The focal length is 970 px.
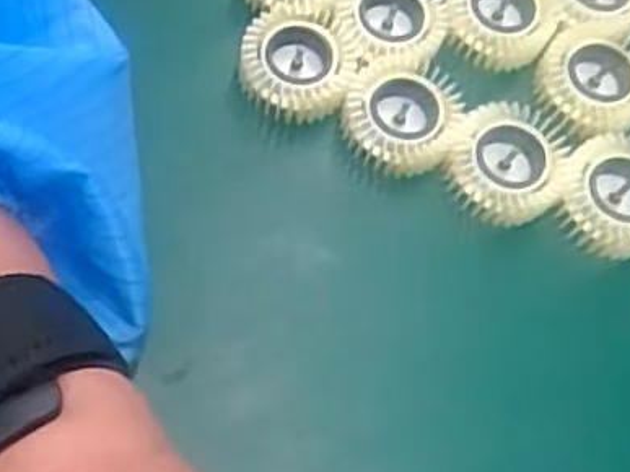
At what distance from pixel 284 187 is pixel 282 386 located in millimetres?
56

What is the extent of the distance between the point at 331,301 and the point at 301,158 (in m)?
0.04

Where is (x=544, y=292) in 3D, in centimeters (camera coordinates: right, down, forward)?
(5.9, 1.5, 26.0)

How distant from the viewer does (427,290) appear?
0.26 metres

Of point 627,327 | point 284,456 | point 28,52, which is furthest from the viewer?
point 627,327

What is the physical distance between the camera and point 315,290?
0.833 feet

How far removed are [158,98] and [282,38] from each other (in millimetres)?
43

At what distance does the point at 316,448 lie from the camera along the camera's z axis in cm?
23.8

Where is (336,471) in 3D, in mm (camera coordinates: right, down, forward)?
(5, 57, 237)

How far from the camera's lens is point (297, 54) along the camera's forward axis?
0.907ft

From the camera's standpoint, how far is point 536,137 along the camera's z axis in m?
0.27

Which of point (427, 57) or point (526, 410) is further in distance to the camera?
point (427, 57)

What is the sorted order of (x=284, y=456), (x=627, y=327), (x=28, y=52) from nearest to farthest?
(x=28, y=52), (x=284, y=456), (x=627, y=327)

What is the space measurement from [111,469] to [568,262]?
0.489ft

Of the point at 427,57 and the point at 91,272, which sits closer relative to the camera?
the point at 91,272

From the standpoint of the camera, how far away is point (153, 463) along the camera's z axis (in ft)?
0.53

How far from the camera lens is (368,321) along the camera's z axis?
253mm

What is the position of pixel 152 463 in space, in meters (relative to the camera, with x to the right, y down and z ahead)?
(-0.027, 0.038, 0.161)

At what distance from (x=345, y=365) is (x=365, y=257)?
2.9 centimetres

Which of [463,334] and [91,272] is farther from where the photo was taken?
[463,334]

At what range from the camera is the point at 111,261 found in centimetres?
20.9

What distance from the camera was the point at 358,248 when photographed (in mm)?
259

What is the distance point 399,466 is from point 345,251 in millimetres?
57
